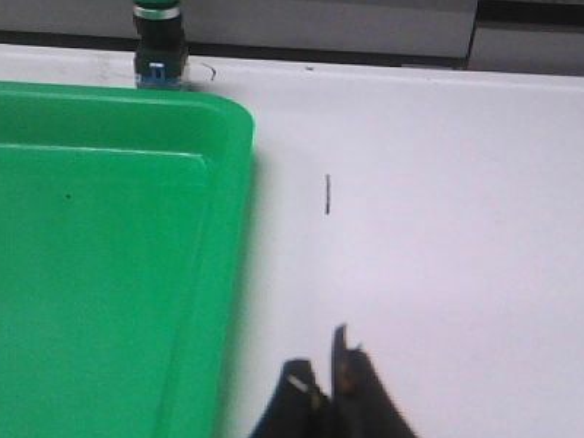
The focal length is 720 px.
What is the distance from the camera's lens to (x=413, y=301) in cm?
32.9

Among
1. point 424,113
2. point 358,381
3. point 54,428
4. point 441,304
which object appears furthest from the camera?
point 424,113

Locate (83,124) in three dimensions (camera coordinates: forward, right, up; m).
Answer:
(0.407, -0.116, 0.053)

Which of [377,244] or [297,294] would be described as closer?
[297,294]

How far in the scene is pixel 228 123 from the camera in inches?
15.48

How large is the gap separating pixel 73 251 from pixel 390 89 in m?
0.254

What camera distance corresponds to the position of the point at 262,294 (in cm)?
32.9

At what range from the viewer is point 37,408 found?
27.1cm

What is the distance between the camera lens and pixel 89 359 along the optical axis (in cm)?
29.0

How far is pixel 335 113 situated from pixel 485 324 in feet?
0.650

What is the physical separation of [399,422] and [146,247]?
271mm

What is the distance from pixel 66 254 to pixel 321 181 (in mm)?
143

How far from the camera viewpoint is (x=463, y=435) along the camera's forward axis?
0.271m

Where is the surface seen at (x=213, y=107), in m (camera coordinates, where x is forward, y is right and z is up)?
(0.402, -0.043, 0.062)

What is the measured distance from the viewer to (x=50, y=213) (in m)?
0.364

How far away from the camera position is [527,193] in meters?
0.402

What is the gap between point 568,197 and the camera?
400 mm

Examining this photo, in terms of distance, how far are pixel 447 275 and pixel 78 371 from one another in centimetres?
17.2

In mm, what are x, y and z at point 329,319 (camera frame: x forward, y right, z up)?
(318, 17, -44)

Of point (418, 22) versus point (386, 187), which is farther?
point (418, 22)

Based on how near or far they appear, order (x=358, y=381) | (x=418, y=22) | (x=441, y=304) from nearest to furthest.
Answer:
(x=358, y=381) < (x=441, y=304) < (x=418, y=22)

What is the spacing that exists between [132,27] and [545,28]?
0.297 meters

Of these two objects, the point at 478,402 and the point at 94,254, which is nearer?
the point at 478,402
